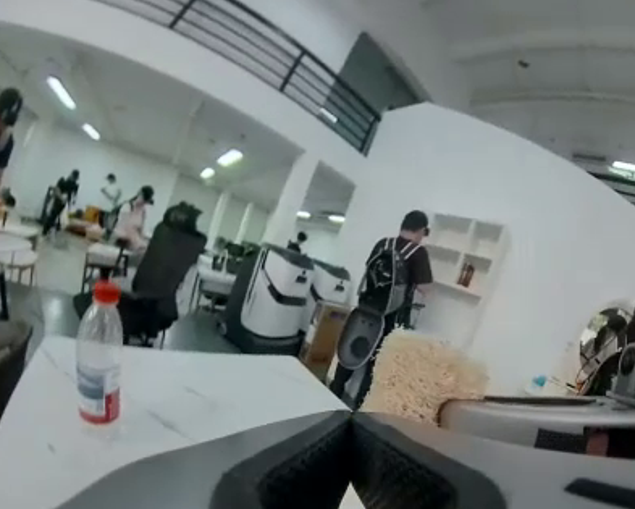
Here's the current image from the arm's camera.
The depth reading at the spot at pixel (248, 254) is 244 centimeters.
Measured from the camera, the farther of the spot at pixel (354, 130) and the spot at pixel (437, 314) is the spot at pixel (354, 130).
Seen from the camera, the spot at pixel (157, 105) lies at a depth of 308 centimeters.
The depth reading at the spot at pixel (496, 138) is 214 centimeters.
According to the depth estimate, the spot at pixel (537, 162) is 175 centimeters from the camera.
